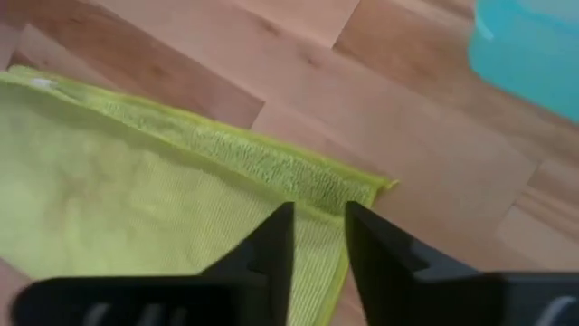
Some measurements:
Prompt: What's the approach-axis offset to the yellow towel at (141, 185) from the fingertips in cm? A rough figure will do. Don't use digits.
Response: Eight centimetres

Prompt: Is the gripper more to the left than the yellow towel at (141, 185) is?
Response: No

